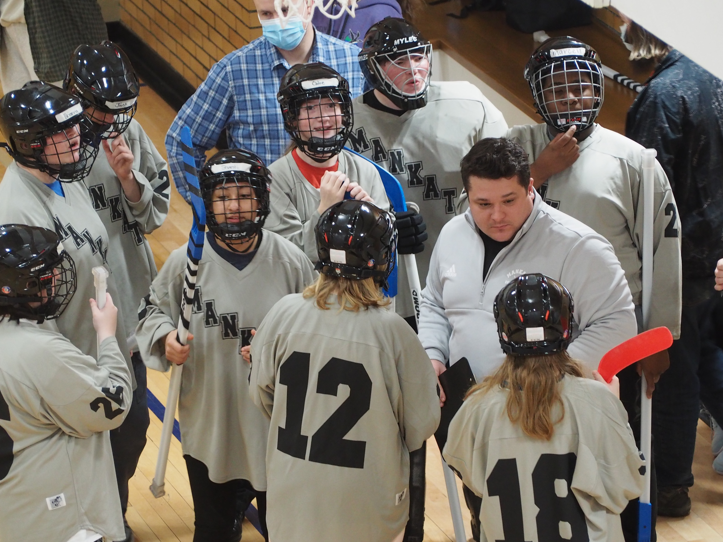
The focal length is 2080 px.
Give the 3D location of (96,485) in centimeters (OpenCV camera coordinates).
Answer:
(-82, 66, 644)

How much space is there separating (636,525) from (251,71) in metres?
3.17

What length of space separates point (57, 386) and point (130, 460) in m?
2.19

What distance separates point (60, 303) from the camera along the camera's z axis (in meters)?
6.36

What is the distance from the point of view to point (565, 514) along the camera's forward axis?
5.54 meters

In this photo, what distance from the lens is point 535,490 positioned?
5.55 m

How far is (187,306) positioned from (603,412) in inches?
71.2

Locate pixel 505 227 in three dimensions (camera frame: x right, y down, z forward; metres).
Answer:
(0.46, -0.14, 6.66)

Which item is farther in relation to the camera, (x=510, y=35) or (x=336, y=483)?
(x=510, y=35)

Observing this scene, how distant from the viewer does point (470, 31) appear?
54.0 ft

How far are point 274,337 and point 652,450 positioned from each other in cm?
319

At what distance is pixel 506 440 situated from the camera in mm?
5594

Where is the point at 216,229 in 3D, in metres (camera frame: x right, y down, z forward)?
(-0.46, -0.13, 6.64)

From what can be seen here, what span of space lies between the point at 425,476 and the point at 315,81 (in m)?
2.44

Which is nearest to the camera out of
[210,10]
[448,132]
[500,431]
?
[500,431]

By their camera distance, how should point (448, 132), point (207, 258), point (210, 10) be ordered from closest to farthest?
point (207, 258) < point (448, 132) < point (210, 10)

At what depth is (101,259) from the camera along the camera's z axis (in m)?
7.56

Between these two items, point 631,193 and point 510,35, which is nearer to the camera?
point 631,193

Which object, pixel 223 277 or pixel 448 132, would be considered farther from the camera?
pixel 448 132

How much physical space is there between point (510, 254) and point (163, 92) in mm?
10915

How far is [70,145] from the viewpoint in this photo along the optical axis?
23.4ft

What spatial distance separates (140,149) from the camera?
8.60 m

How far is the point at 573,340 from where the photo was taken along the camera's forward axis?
264 inches
